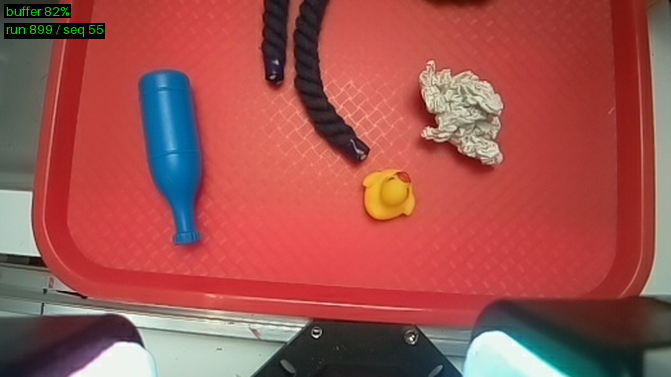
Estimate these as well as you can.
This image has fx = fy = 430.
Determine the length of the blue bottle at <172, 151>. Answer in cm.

Approx. 11.3 cm.

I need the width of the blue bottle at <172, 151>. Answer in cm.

Approx. 3.4 cm.

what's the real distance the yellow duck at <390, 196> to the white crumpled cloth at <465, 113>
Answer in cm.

Approx. 7.0 cm.

